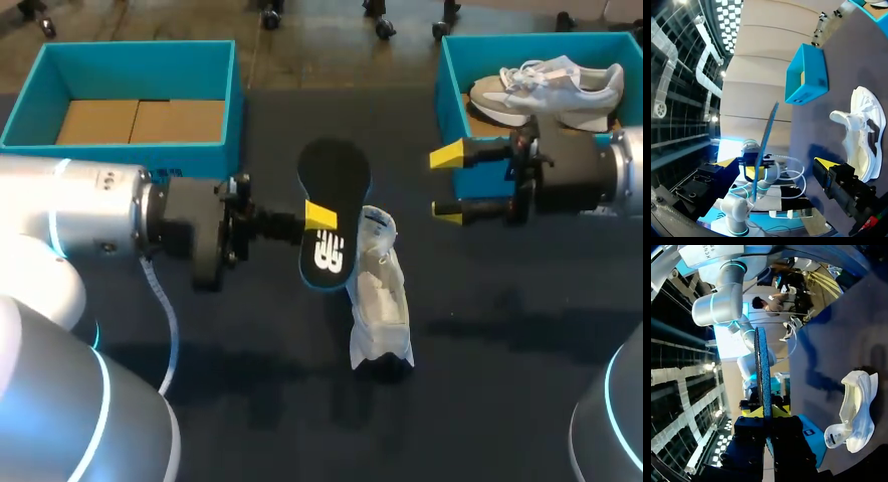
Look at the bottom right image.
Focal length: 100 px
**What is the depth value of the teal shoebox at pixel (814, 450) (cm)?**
35.3

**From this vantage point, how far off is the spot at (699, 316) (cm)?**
27.1

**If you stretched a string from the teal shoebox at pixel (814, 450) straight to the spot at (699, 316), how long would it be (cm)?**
76.3

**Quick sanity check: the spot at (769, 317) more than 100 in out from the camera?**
Nope.

